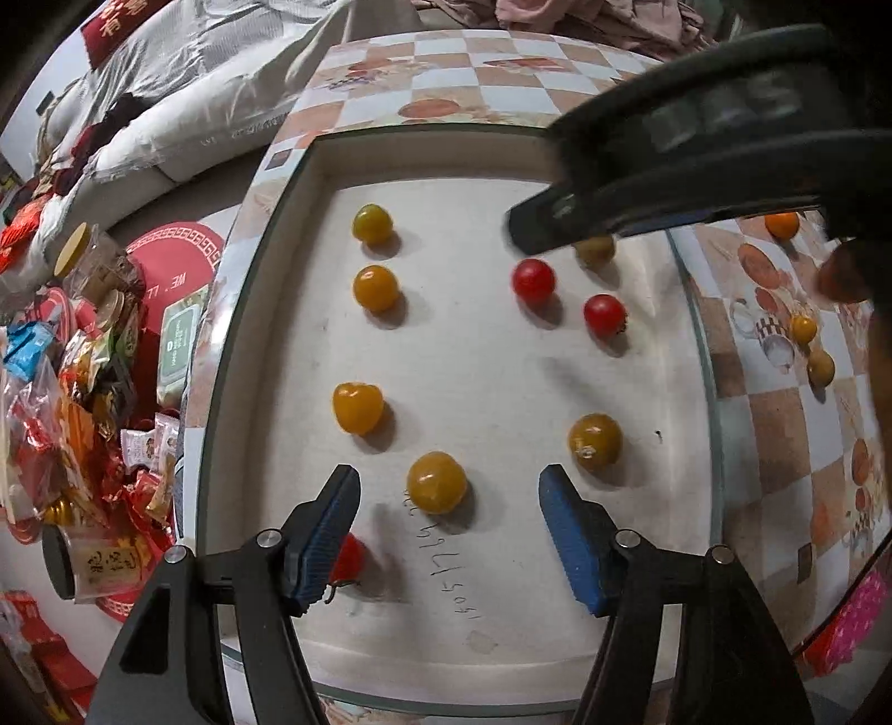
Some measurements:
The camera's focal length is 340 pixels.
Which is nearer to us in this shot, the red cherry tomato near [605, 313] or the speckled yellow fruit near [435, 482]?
The speckled yellow fruit
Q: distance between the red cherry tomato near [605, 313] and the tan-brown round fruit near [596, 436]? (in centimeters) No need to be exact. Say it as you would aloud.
Six centimetres
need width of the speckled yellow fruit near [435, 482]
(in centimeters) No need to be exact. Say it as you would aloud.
Two centimetres
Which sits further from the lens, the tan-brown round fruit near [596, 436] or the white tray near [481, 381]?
The white tray
